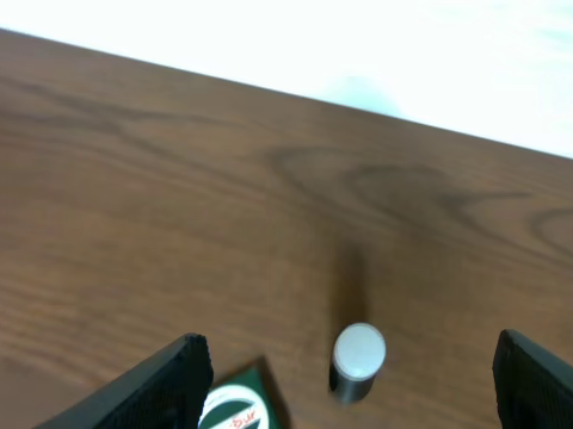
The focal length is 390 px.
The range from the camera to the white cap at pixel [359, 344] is 22.9 cm.
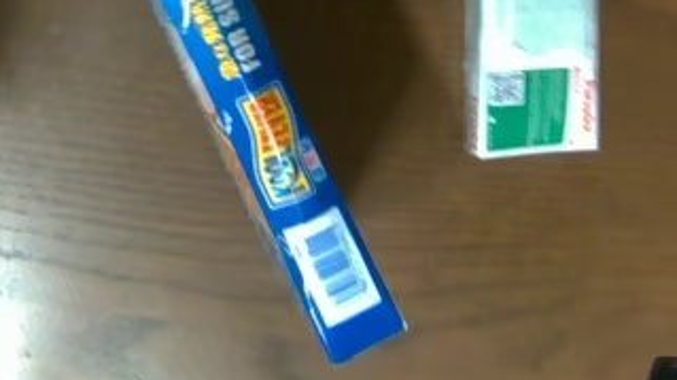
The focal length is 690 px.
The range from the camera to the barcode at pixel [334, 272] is 20.6 cm.
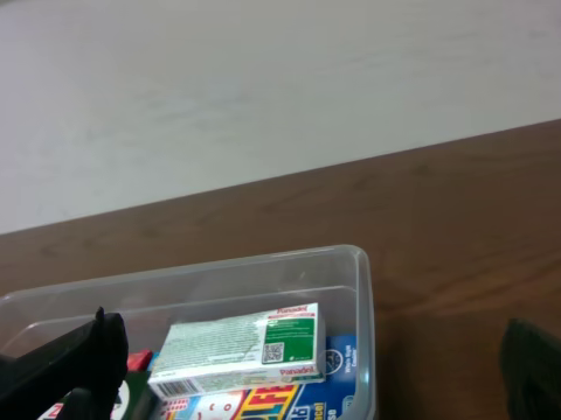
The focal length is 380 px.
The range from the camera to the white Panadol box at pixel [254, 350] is 24.9 cm.
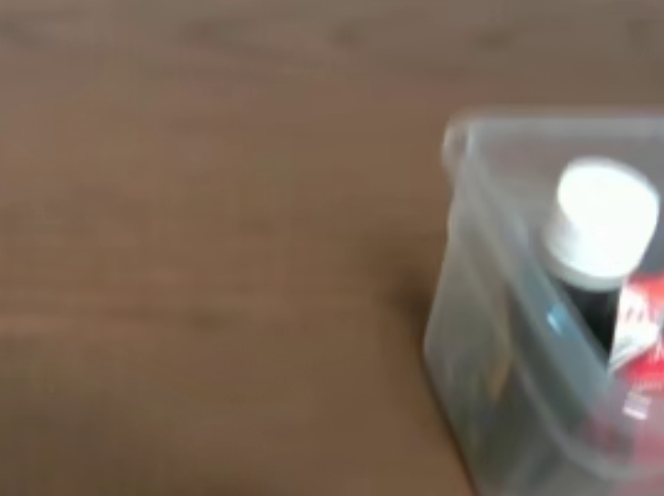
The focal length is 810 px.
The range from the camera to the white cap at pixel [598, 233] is 21.7 cm.
